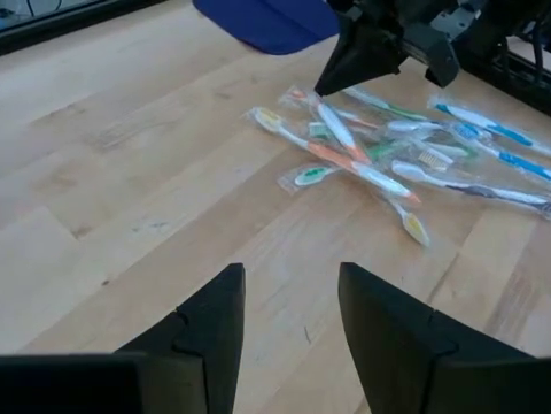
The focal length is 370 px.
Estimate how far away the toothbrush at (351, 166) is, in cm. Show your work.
True size ≈ 19.7 cm
Edges: (251, 111), (418, 203)
Apparent size = sqrt((418 - 251)^2 + (203 - 111)^2) = 191 px
Depth = focal length * true size / apparent size = 370 * 19.7 / 191 = 38.2 cm
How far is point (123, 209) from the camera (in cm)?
31.3
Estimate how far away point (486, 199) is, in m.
0.380
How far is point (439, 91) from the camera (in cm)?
48.0
